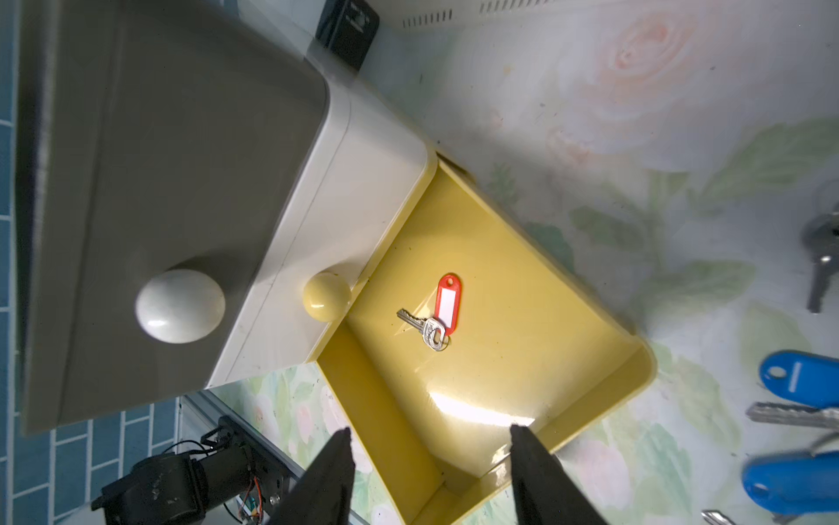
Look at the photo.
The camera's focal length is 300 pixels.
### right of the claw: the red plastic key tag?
Yes.

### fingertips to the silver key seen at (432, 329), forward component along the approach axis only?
15.0 cm.

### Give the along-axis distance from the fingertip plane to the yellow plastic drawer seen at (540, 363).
10.1 cm.

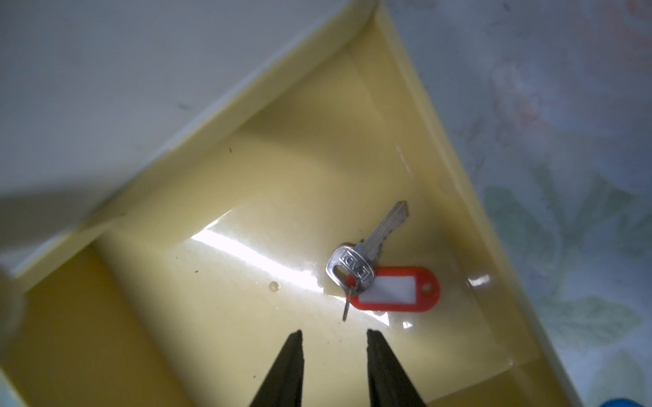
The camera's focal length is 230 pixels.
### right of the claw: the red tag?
Yes.

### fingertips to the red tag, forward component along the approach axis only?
3.1 cm.

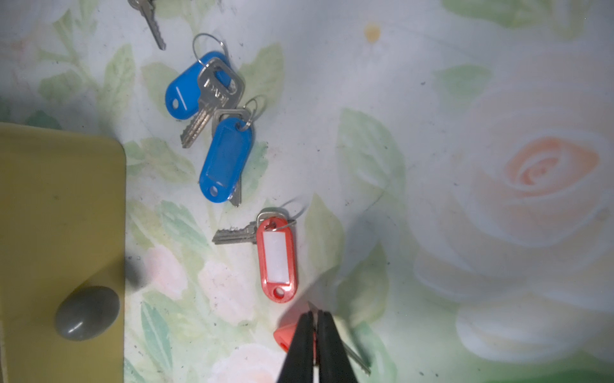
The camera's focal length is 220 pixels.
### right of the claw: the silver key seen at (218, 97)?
No.

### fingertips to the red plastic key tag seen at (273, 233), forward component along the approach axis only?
3.9 cm.

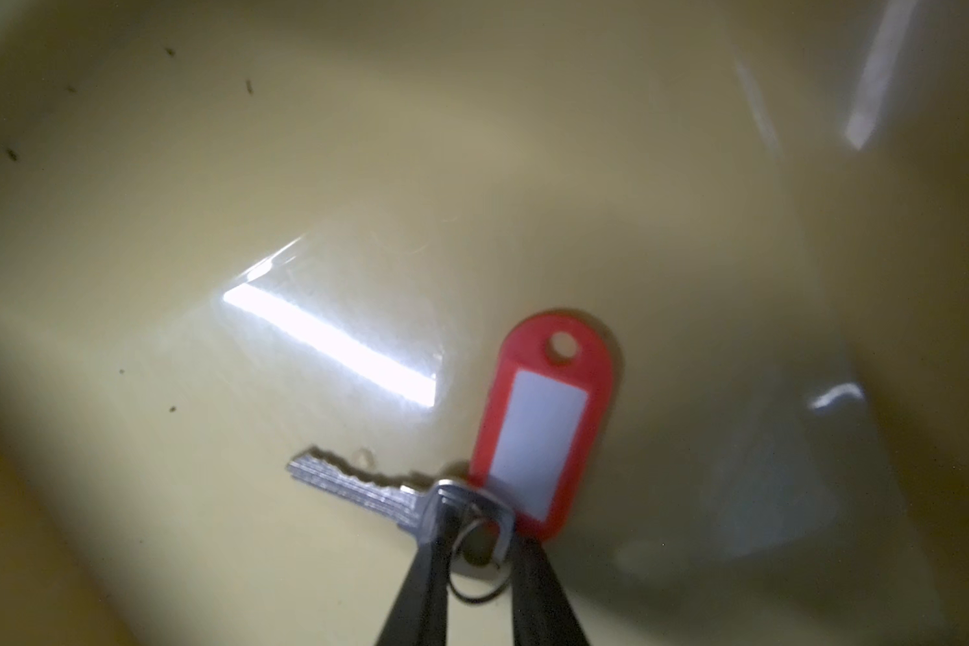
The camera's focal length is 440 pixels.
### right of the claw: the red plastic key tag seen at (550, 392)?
Yes.

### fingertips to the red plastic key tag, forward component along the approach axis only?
0.9 cm.

